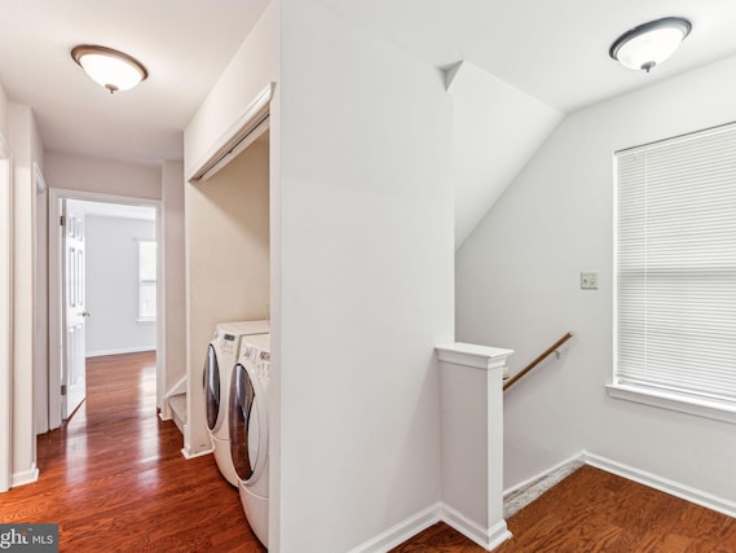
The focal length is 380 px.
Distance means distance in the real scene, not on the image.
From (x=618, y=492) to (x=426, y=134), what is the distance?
2248 mm

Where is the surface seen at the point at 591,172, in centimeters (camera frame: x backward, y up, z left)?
(-245, 68, -147)

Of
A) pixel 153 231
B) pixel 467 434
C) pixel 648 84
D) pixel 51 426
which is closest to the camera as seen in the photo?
pixel 467 434

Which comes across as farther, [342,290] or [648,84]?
[648,84]

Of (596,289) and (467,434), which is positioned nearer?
(467,434)

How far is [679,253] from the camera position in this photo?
212cm

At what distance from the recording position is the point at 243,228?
2984 millimetres

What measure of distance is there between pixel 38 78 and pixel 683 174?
3623 mm

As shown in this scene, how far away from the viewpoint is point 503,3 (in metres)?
1.53

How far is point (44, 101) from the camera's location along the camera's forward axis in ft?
8.01

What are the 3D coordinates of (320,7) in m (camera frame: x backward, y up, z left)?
(-1.52, 1.06, 0.19)

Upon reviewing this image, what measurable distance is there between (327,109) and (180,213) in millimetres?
2535

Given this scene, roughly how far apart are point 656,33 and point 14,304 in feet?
12.4

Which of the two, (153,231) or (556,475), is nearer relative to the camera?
(556,475)

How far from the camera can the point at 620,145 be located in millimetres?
2318

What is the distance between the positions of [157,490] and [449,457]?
1.73 m

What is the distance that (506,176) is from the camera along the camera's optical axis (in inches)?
110

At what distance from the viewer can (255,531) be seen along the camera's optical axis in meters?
1.84

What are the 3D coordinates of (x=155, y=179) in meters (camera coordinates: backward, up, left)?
(-3.78, 0.94, 2.04)

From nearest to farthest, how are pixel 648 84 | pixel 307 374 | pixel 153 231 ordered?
pixel 307 374
pixel 648 84
pixel 153 231

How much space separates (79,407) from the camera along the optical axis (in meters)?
3.84

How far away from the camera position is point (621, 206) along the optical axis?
7.74 feet

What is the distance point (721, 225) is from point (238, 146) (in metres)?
2.62
